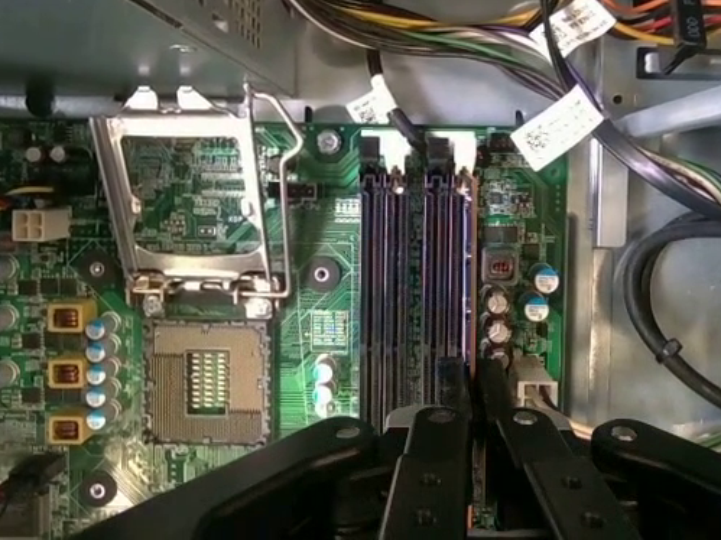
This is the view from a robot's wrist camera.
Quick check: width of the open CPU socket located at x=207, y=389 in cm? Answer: roughly 4.0 cm
